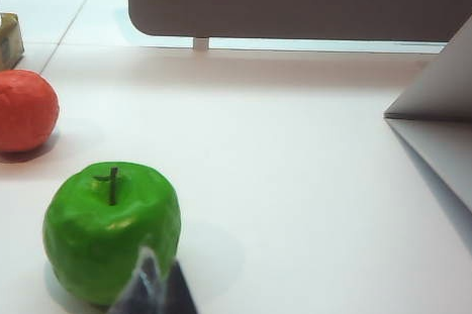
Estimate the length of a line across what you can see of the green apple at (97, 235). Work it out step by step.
True span ≈ 7.8 cm
Edges: (50, 261), (175, 193)
Span in pixels = sqrt((175 - 50)^2 + (261 - 193)^2) = 142 px
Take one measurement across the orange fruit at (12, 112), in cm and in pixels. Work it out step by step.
True span ≈ 6.9 cm
Edges: (12, 70), (12, 151)
Span in pixels = 151 - 70 = 81 px
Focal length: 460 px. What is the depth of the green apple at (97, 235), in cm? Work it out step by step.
Depth = focal length * true span / span in pixels = 460 * 7.8 / 142 = 25.3 cm
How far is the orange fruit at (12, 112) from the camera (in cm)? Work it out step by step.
Depth = focal length * true span / span in pixels = 460 * 6.9 / 81 = 39.2 cm
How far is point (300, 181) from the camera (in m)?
0.390
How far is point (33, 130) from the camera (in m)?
0.384
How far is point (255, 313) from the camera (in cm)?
27.3
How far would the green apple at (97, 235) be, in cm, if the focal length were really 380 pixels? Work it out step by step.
Depth = focal length * true span / span in pixels = 380 * 7.8 / 142 = 20.9 cm
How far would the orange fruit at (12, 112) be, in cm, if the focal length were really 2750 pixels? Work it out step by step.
Depth = focal length * true span / span in pixels = 2750 * 6.9 / 81 = 234.3 cm
